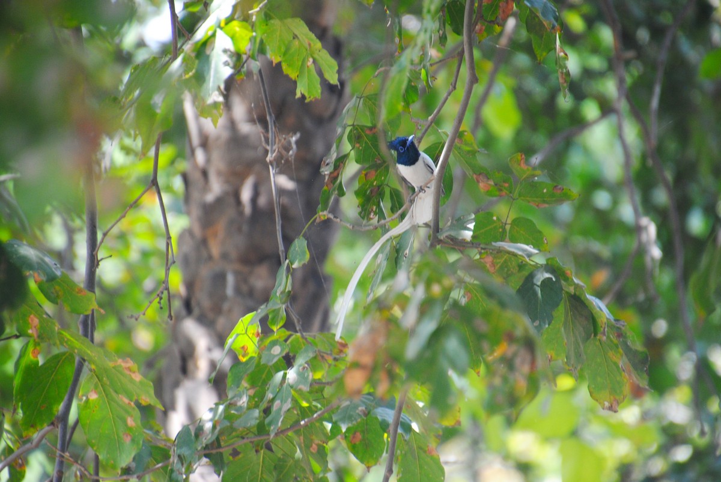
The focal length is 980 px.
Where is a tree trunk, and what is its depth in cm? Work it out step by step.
Location: (246, 225)
Opposite edges: (170, 434), (318, 17)
Span in pixels = √((318 - 170)² + (434 - 17)²) = 442 px
Real span ≈ 69.5 cm
Depth = focal length × real span / span in pixels = 980 × 69.5 / 442 = 154.1 cm
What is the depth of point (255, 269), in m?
1.509
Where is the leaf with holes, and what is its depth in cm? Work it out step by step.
Location: (44, 391)
Opposite edges: (22, 432), (65, 352)
Span in pixels = √((65 - 22)² + (432 - 352)²) = 91 px
Real span ≈ 10.8 cm
Depth = focal length × real span / span in pixels = 980 × 10.8 / 91 = 116.3 cm
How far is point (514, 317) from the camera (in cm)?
84.3
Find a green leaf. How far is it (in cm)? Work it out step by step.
Location: (111, 370)
Opposite edges: (59, 331), (162, 407)
Span in pixels = √((162 - 59)² + (407 - 331)²) = 128 px
Real span ≈ 15.4 cm
Depth = focal length × real span / span in pixels = 980 × 15.4 / 128 = 117.9 cm
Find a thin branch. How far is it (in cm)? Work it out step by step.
Location: (85, 319)
Opposite edges: (59, 481), (94, 162)
Span in pixels = √((94 - 59)² + (481 - 162)²) = 321 px
Real span ≈ 40.8 cm
Depth = focal length × real span / span in pixels = 980 × 40.8 / 321 = 124.6 cm
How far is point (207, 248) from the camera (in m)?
1.556
